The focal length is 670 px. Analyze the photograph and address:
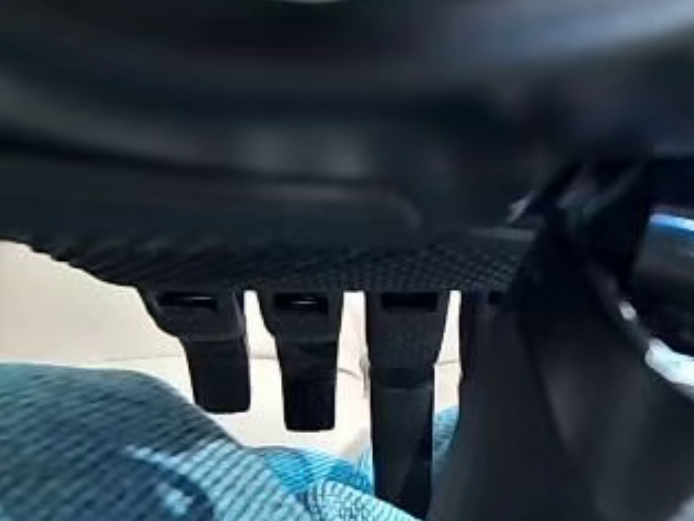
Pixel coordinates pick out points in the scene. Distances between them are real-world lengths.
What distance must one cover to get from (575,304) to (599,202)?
0.011m

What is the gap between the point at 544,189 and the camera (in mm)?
63

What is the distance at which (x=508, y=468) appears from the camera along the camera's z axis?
62mm

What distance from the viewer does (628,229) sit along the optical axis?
61 mm

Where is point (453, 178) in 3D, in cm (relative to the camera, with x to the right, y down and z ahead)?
(1.0, -0.7, 6.2)

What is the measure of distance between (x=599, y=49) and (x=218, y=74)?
0.030 m

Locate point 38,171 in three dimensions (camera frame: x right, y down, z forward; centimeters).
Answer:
(-2.8, -0.8, 6.5)

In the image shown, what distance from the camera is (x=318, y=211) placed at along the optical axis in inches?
2.57

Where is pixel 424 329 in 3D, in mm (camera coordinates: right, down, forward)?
(13, 12, 114)

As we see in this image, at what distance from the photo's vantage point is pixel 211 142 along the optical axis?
0.062m

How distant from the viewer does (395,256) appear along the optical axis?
0.077 meters

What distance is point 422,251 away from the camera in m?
0.076

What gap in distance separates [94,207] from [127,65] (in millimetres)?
16

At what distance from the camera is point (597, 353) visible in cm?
5.6

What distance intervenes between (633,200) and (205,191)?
3.9 centimetres

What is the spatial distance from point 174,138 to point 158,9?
0.011 m

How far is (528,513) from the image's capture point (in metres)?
0.059
